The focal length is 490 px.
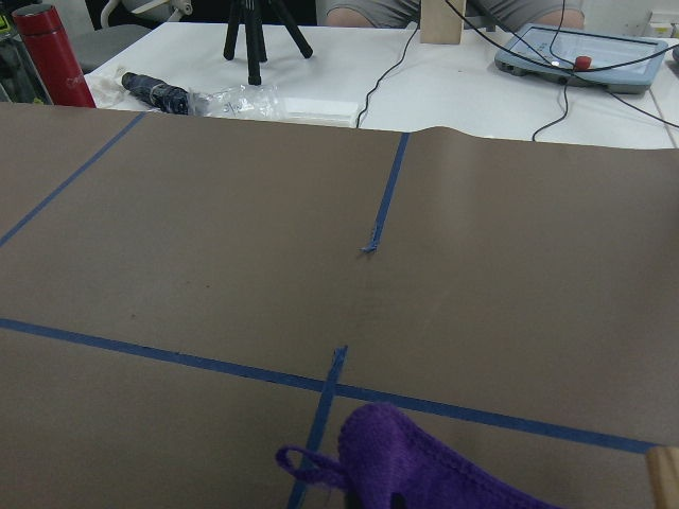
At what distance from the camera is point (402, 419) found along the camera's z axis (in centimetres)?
23.9

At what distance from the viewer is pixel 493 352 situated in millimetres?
403

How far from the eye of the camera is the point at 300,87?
102.2 centimetres

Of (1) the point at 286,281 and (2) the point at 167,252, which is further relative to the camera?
(2) the point at 167,252

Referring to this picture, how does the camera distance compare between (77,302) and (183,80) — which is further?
(183,80)

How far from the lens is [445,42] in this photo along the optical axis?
114.5 centimetres

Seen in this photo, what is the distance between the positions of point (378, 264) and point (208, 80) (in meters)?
0.769

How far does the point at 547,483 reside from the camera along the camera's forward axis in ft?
1.066

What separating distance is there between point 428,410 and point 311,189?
1.007 feet

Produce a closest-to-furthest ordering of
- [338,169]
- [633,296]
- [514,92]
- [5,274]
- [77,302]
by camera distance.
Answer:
[633,296]
[77,302]
[5,274]
[338,169]
[514,92]

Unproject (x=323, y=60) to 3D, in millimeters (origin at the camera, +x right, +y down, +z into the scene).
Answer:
(-38, -445, 1116)

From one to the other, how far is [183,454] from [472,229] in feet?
1.125

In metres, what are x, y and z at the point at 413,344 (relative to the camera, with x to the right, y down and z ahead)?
(0.061, 0.073, 0.413)

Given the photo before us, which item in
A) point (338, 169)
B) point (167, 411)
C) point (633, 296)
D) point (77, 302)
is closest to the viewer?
point (167, 411)

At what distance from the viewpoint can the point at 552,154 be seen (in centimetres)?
60.6

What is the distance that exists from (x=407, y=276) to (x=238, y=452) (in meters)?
0.218

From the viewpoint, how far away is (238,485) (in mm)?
336

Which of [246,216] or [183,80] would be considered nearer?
[246,216]

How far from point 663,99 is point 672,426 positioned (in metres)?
0.781

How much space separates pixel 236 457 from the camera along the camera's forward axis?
35.0 centimetres

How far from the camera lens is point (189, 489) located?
13.21 inches

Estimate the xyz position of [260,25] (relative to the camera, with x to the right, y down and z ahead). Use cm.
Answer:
(-16.5, -48.0, 102.2)

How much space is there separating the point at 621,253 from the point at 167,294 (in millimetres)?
438
